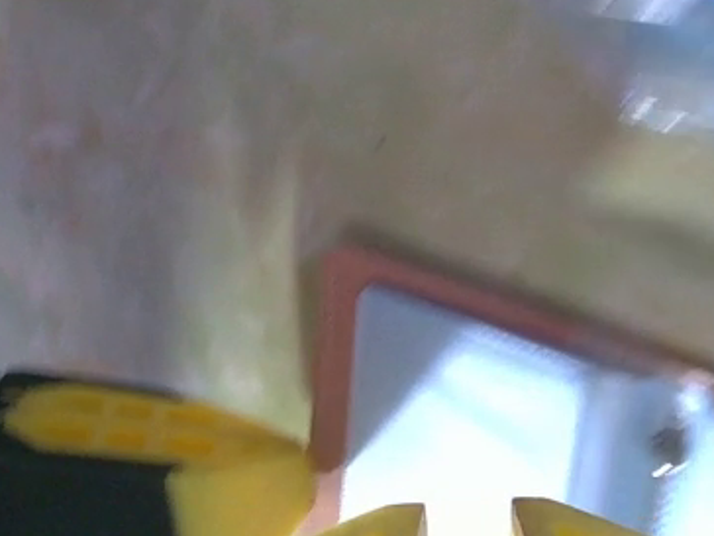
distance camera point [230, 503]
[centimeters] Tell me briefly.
I'd estimate 15.8 centimetres.
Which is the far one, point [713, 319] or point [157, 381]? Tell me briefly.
It's point [157, 381].
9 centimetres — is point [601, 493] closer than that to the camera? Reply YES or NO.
NO
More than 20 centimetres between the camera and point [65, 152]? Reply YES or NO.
YES
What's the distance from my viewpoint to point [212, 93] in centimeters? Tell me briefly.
19.4 centimetres from the camera.
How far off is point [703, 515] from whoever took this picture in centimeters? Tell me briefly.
Point [703, 515] sits about 11.7 centimetres away.
